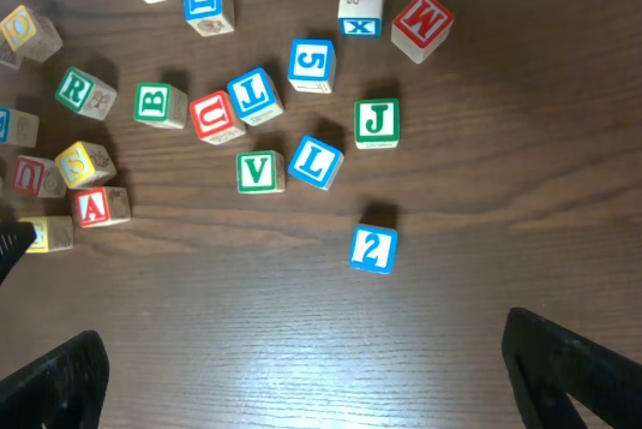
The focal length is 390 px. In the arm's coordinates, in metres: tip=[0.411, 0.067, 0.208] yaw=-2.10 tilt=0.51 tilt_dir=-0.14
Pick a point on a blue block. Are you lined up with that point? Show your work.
Blue block: at (375, 240)
Going straight down, the gripper lands at: (350, 266)
Gap right in the picture: about 0.019 m
Gap up in the picture: about 0.021 m
Picture right, in the arm's axes = (cos(yaw), sin(yaw)) = (cos(-2.10), sin(-2.10)) = (-0.505, -0.863)
Picture up, in the arm's axes = (-sin(yaw), cos(yaw)) = (0.863, -0.505)
Move = gap right * picture right + gap up * picture up = 0.019 * (-0.505, -0.863) + 0.021 * (0.863, -0.505) = (0.009, -0.027) m
Target = tip + move = (0.411, 0.067) + (0.009, -0.027) = (0.420, 0.040) m
Length of the move = sqrt(0.009^2 + (-0.027)^2) = 0.028 m
Lined up (within 0.02 m)? 0.028 >= 0.02, so no
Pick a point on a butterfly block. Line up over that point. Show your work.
Butterfly block: at (87, 94)
Going straight down, the gripper lands at: (350, 266)
Gap right in the picture: about -0.214 m
Gap up in the picture: about 0.139 m
Picture right, in the arm's axes = (cos(yaw), sin(yaw)) = (cos(-2.10), sin(-2.10)) = (-0.505, -0.863)
Picture up, in the arm's axes = (-sin(yaw), cos(yaw)) = (0.863, -0.505)
Move = gap right * picture right + gap up * picture up = -0.214 * (-0.505, -0.863) + 0.139 * (0.863, -0.505) = (0.228, 0.114) m
Target = tip + move = (0.411, 0.067) + (0.228, 0.114) = (0.639, 0.181) m
Length of the move = sqrt(0.228^2 + 0.114^2) = 0.255 m
Lined up to begin with (within 0.02 m)? 0.255 >= 0.02, so no
